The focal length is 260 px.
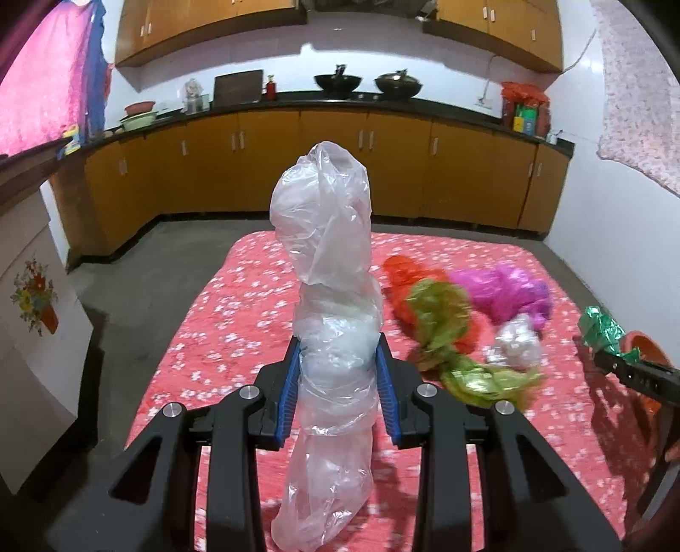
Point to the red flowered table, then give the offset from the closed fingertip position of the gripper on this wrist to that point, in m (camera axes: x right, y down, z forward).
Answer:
(238, 322), offset (-0.107, 0.014, 0.132)

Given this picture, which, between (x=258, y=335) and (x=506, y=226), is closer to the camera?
(x=258, y=335)

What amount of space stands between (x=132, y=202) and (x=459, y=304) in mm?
1920

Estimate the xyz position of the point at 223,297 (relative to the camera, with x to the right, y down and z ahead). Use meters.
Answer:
(-0.139, 0.025, 0.294)

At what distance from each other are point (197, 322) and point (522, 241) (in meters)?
2.057

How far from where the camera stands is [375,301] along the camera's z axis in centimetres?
12.3

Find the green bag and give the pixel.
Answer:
(602,329)

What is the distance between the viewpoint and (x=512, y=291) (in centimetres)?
23.2

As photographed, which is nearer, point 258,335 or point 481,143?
point 258,335

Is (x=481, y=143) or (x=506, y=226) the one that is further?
(x=506, y=226)

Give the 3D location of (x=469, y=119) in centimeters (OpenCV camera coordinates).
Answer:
(77.3, -93.4, 121.6)

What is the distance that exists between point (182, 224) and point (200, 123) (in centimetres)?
74.4

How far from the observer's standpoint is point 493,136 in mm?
1251

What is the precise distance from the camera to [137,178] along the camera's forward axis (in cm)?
128.7

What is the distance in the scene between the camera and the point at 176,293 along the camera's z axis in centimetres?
105.0

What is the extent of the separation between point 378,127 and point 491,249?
1192mm

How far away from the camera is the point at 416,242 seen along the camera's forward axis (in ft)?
1.388

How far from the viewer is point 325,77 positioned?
125.9 cm

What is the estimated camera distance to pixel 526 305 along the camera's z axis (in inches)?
8.75
